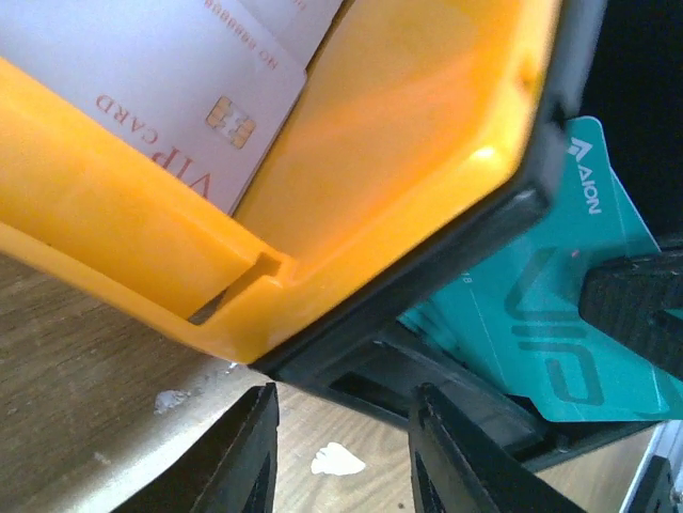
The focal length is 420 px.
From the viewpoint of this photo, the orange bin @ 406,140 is 7.0 cm away.
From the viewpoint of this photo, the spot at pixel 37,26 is 8.1 cm away.
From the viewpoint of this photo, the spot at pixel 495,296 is 11.9 cm away.
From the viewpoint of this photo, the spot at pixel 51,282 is 9.2 cm away.
